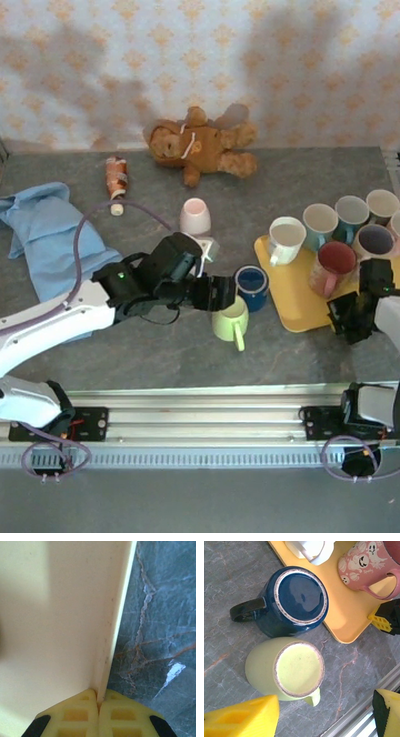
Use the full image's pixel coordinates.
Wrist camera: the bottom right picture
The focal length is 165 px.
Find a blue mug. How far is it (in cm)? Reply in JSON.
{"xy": [298, 599], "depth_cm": 20.0}
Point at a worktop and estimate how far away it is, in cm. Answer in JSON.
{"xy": [217, 620], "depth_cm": 22.3}
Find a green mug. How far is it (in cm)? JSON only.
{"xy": [296, 668], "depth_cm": 16.8}
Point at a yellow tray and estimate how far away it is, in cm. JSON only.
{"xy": [346, 616], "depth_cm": 34.3}
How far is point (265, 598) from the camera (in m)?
0.19
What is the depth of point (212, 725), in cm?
6.0
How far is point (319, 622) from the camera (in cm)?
21.0
